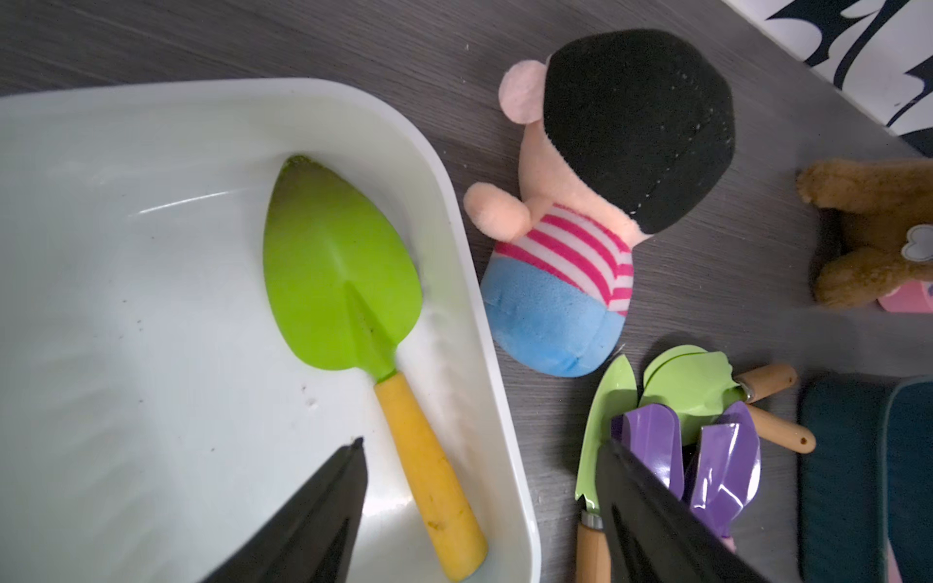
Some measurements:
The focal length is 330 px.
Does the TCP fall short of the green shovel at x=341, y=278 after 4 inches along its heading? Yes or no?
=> no
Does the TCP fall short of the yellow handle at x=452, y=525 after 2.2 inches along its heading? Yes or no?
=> no
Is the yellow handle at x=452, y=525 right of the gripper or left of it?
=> left
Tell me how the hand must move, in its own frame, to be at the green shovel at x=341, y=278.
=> left 2 inches, up 1 inch, forward 3 inches
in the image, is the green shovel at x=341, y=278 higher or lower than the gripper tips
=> higher
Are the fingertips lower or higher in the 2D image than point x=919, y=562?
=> higher
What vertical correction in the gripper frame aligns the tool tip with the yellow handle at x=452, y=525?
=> down 3 inches
